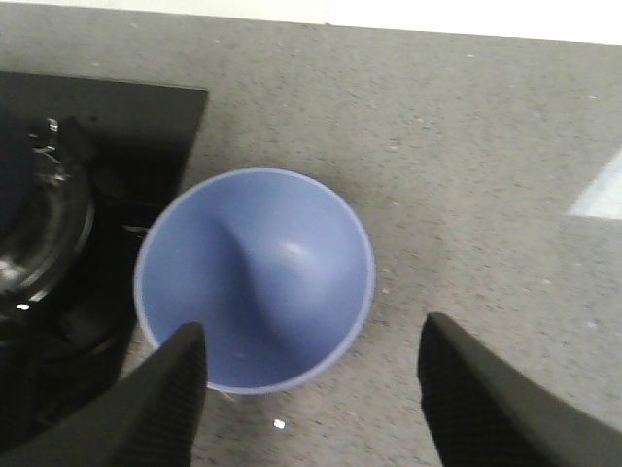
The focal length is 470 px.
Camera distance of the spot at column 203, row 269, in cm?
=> approximately 34.6 cm
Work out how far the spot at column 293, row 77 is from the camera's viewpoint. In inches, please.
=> approximately 18.3 in
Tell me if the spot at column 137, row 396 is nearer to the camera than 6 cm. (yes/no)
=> no
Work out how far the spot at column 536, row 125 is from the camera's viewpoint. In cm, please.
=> approximately 42.7 cm
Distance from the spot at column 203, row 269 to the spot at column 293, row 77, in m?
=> approximately 0.221 m
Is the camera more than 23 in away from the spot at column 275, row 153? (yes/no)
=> no
